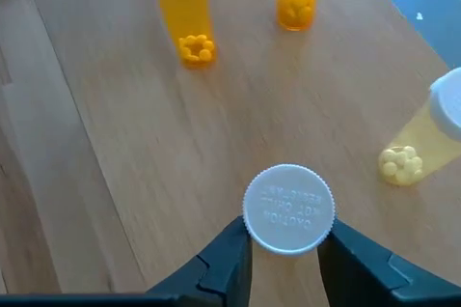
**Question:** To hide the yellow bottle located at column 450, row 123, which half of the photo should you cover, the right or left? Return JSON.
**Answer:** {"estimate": "right"}

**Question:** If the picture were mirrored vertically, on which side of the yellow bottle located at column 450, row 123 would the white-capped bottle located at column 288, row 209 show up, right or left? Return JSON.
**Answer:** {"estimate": "left"}

